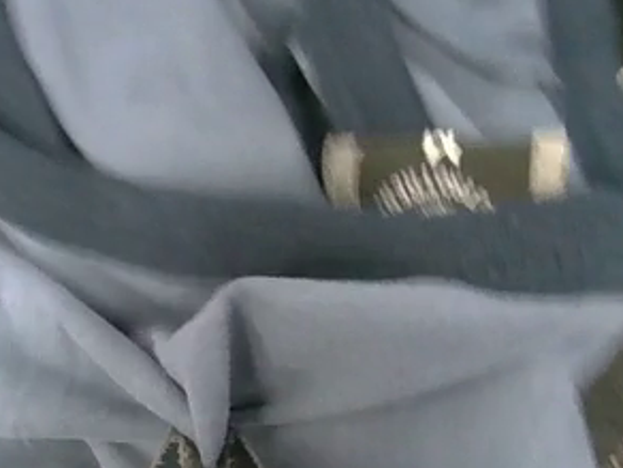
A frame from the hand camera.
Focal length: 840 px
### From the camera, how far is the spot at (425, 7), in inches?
It's roughly 6.7 inches from the lens.

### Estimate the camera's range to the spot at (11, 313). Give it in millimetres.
It's 143 millimetres away.

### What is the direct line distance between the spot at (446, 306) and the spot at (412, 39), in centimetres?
Straight line: 5.6 centimetres.

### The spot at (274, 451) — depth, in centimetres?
I'd estimate 13.9 centimetres.

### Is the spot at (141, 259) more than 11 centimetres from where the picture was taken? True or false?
true

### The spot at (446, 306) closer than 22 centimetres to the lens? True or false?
true

